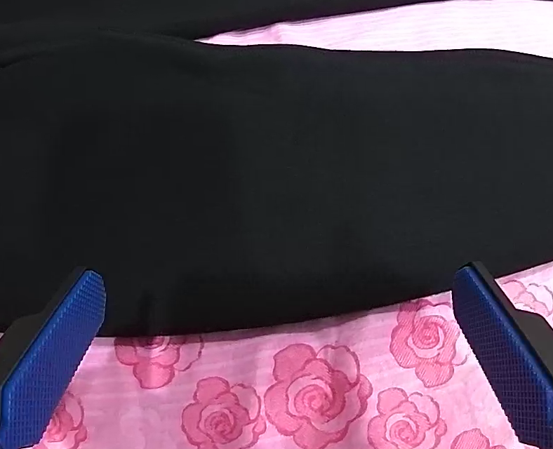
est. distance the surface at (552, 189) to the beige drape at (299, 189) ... Not in view.
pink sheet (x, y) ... (313, 415)
